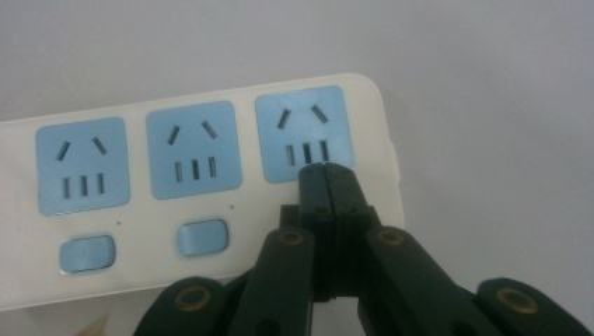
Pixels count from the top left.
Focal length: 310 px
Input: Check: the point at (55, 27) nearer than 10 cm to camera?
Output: nope
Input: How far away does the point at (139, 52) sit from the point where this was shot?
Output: around 15.0 cm
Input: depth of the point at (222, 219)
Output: around 11.1 cm
